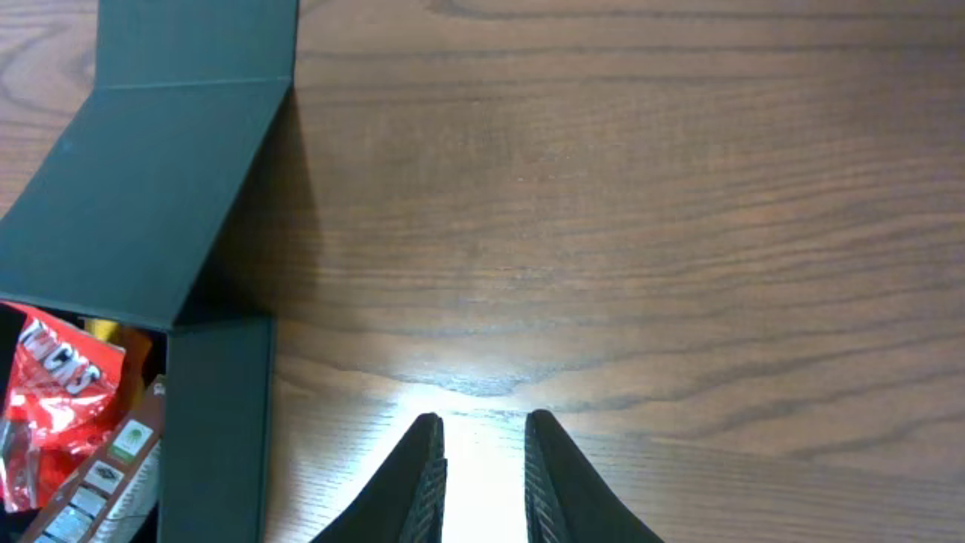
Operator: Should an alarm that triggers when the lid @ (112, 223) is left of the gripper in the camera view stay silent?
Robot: no
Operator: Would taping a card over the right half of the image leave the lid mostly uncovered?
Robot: yes
